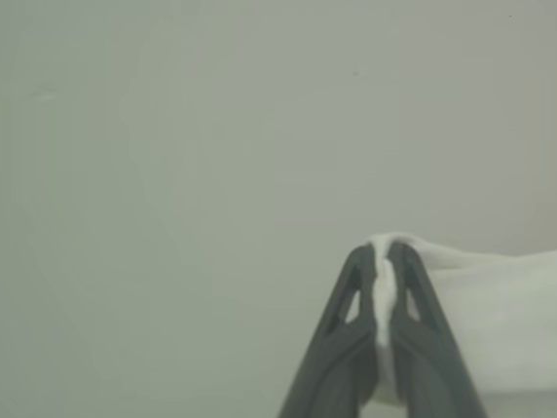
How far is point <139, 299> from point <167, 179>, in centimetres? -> 10.2 cm
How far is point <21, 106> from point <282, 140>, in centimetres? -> 20.3 cm
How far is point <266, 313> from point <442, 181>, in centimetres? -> 18.2 cm
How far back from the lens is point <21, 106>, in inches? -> 16.6 in
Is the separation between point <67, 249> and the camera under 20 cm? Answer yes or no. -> No
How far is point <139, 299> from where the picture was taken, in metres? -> 0.427 m
